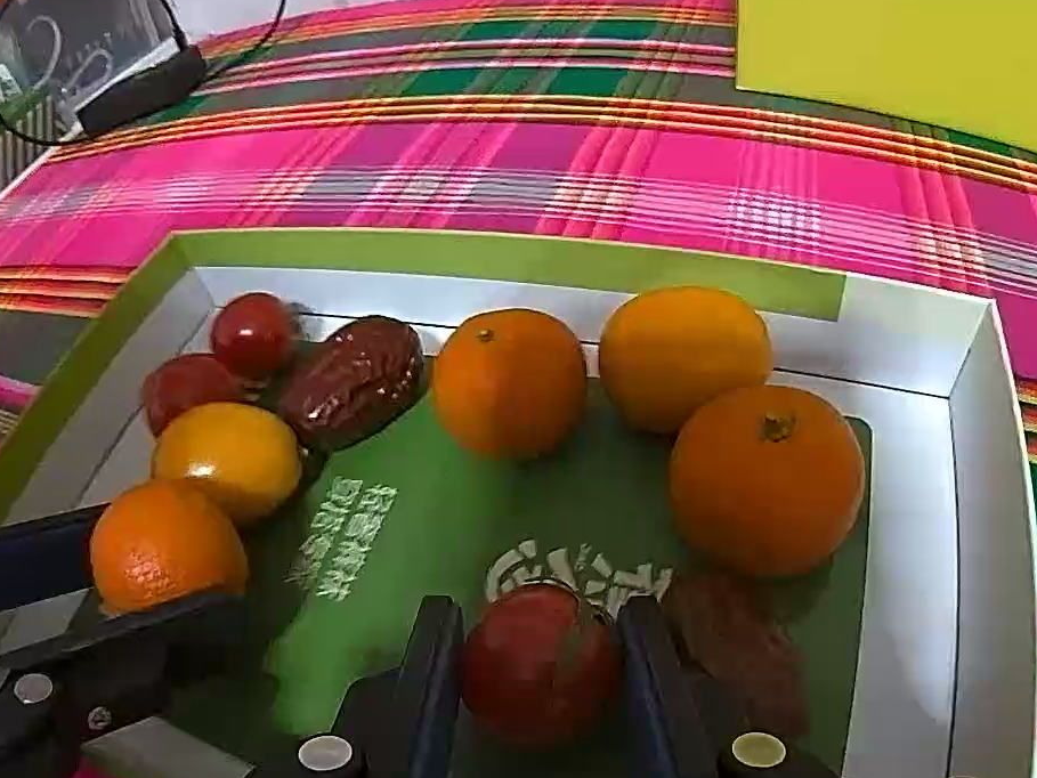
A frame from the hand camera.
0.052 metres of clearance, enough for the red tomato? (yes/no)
Yes.

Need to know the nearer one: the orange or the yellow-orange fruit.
orange

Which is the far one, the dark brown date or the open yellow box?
open yellow box

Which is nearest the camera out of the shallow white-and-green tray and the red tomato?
red tomato

